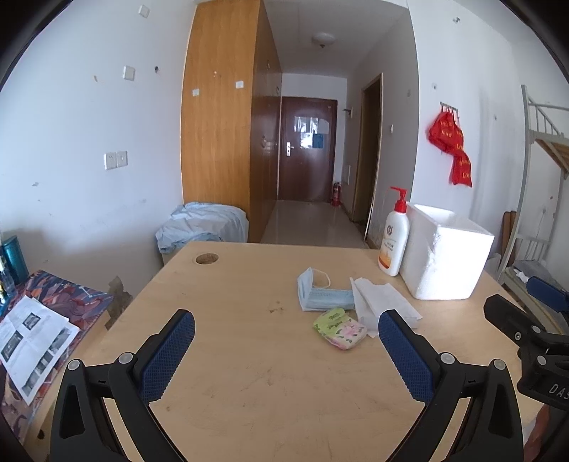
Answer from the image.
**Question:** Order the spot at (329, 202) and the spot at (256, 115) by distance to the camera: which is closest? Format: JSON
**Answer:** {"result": "spot at (256, 115)"}

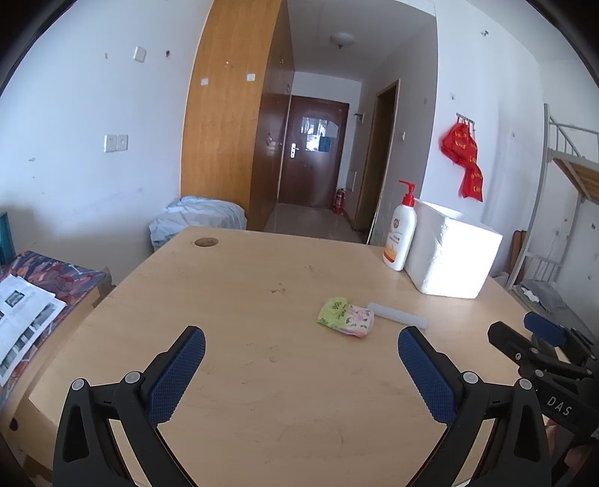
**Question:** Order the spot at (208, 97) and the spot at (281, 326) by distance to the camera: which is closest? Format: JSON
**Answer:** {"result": "spot at (281, 326)"}

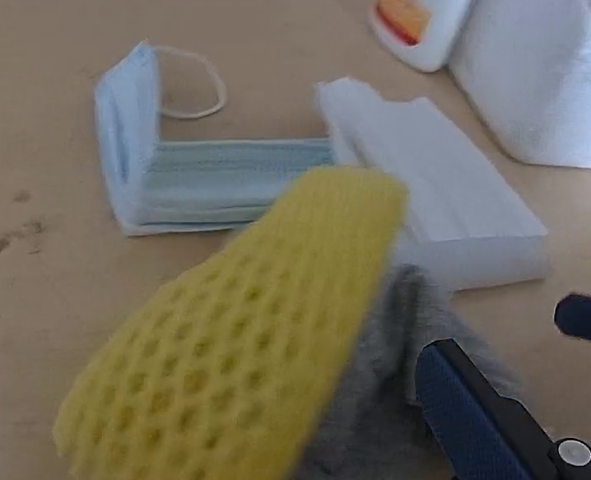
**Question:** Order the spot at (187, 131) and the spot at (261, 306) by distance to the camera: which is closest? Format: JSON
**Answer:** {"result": "spot at (261, 306)"}

